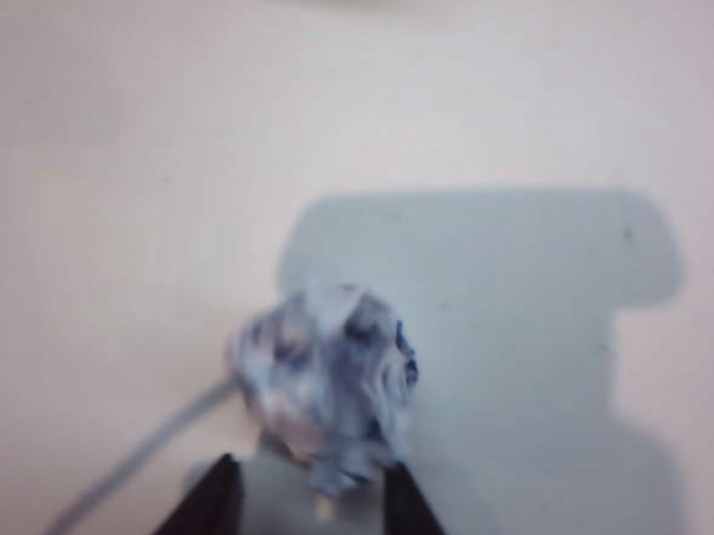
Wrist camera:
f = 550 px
Query: Please compute the straight-line distance between pixel (24, 311) and pixel (130, 432). [centimeters] No need to be exact. Digits only.
Result: 4
Query: Tell me the distance from the camera to pixel (24, 311). [centimeters] No need to be exact. Digits only.
Result: 13
Query: Compute the depth of pixel (549, 201) in camera coordinates. [centimeters] No need to be exact. Digits only.
Result: 12
Query: Using depth, how far is pixel (549, 201) from pixel (396, 211) (centimeters)? No need to be exact. Digits only.
Result: 3
Query: From where this photo was taken, how far away is pixel (157, 465) (centimeters)? No need to be exact. Digits only.
Result: 12
